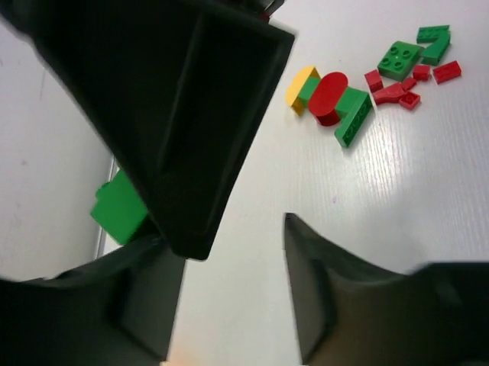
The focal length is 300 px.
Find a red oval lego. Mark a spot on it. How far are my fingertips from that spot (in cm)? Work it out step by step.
Where the fingertips would meet: pixel (234, 219), depth ≈ 14.9 cm
Red oval lego: pixel (331, 87), depth ≈ 37.1 cm
Forward = object depth - fingertip depth = 37.1 - 14.9 = 22.2 cm
Right of the fingertips ≈ 11.2 cm
Down from the fingertips ≈ -14.1 cm
Straight-line distance = √(forward² + right² + down²) = √(22.2² + 11.2² + (-14.1)²) = 28.6 cm
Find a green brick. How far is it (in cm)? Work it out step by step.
Pixel: (398, 62)
Edge pixels: (388, 51), (412, 67)
Apparent size = √((412 - 388)² + (67 - 51)²) = 29 px
Real size ≈ 3.5 cm
Depth = focal length × real size / apparent size = 300 × 3.5 / 29 = 36.2 cm
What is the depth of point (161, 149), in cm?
9.0
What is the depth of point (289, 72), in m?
0.450
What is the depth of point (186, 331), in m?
0.414
